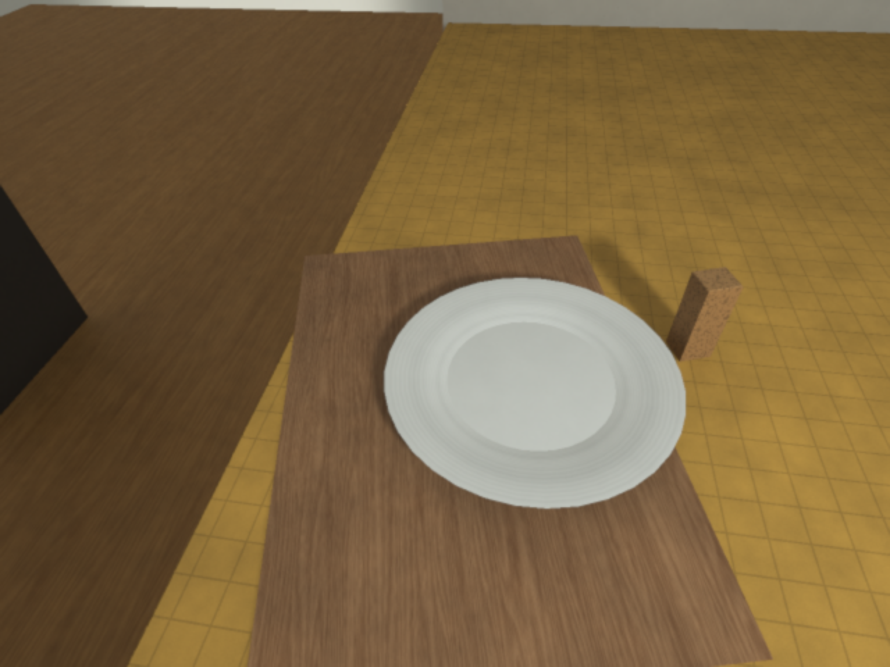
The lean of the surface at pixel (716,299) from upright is 0 degrees.
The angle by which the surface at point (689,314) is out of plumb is 0 degrees.
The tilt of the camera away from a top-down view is 45 degrees.
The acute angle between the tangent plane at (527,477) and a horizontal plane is 9 degrees.
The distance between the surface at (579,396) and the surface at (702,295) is 0.13 m.
